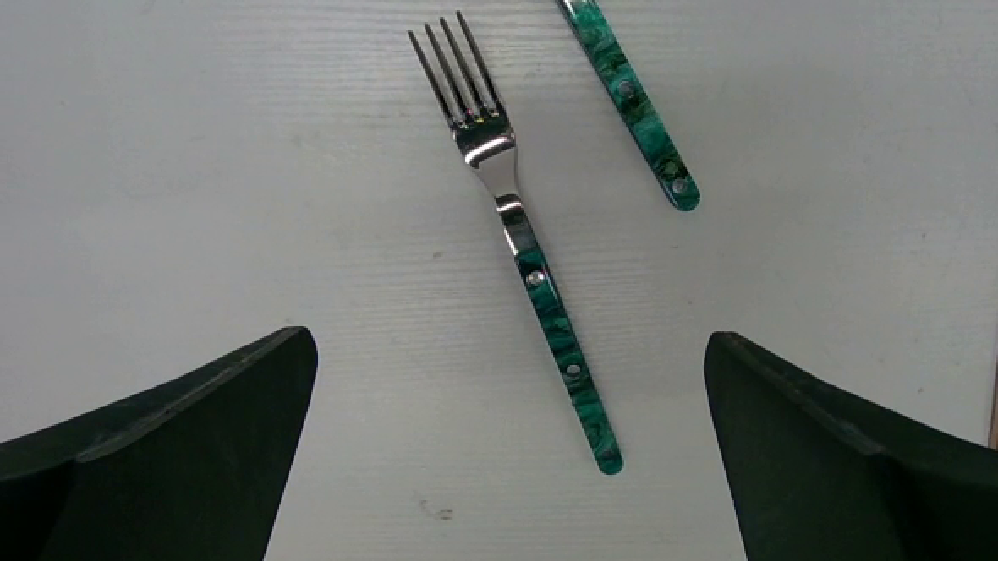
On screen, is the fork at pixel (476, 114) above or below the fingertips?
above
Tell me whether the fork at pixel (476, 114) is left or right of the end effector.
left
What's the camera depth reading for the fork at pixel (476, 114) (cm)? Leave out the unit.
27.0
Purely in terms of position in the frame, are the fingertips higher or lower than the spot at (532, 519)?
higher
